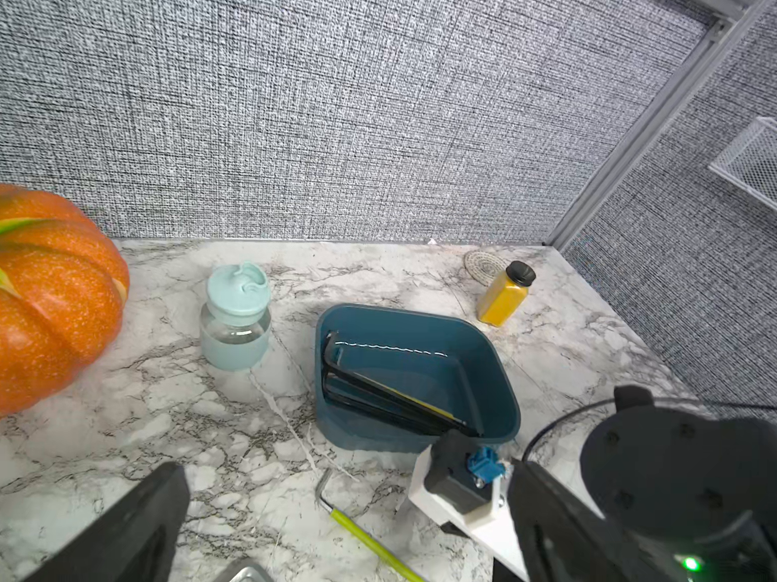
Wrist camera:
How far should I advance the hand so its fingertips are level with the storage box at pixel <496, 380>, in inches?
10.7 in along the approach axis.
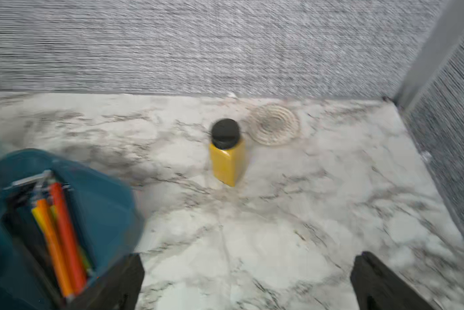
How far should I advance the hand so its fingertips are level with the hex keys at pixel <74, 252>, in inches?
5.6 in along the approach axis.
